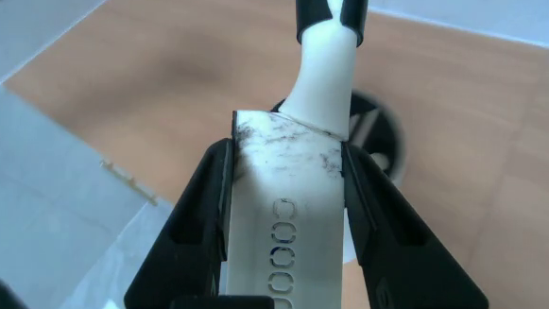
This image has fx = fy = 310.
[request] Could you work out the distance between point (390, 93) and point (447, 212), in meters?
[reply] About 0.252 meters, straight-line.
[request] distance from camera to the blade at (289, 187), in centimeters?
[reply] That's 12.9 centimeters.
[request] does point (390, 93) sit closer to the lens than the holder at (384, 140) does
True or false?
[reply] False.
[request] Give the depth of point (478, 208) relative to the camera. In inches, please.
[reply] It's about 17.9 inches away.
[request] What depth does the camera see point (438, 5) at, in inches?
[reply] 24.2 inches.
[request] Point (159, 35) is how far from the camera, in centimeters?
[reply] The camera is 87.8 centimeters from point (159, 35).
